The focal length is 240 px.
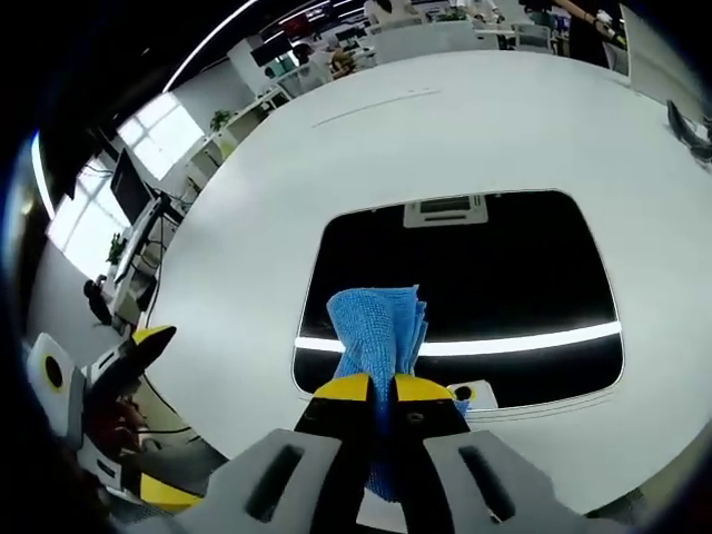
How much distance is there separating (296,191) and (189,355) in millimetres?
266

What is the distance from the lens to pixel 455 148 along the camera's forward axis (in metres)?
0.231

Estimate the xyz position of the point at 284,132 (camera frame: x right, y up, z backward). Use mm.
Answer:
(-220, 364, -513)

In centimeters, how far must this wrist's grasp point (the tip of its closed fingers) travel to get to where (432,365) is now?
2.7

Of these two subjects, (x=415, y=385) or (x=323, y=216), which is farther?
(x=323, y=216)

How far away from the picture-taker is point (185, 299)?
291 mm

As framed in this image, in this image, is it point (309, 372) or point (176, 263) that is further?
point (176, 263)

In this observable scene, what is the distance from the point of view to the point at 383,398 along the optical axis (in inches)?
3.58

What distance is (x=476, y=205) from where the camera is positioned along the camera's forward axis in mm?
175

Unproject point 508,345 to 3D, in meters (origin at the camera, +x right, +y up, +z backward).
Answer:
(0.084, -0.044, -0.116)

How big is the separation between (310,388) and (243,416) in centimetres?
8.5

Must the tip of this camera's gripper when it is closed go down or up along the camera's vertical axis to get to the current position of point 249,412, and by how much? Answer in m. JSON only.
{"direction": "down", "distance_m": 0.068}

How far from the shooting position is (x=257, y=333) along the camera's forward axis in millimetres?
198

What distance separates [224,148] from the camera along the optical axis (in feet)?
9.637

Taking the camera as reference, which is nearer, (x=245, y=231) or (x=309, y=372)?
(x=309, y=372)

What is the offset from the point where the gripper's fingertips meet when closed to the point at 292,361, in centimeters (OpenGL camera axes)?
(-7.2, -1.7, -4.3)

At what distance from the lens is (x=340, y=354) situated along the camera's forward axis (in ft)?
0.508

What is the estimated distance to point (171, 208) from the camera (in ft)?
2.133

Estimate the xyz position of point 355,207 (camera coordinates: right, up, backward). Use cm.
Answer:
(-1.3, 6.5, -23.3)

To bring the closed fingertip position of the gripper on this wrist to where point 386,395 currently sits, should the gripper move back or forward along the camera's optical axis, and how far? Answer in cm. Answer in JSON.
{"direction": "back", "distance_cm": 3.6}

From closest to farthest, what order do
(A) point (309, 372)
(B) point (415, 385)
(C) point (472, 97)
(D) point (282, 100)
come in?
1. (B) point (415, 385)
2. (A) point (309, 372)
3. (C) point (472, 97)
4. (D) point (282, 100)

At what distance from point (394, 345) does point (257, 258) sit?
0.682 ft

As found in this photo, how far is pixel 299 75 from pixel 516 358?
2432 millimetres

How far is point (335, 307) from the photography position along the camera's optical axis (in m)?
0.137

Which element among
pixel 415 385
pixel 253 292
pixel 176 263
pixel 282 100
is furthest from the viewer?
pixel 282 100

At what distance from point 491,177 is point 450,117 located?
0.528 ft

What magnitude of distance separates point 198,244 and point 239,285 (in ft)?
0.768
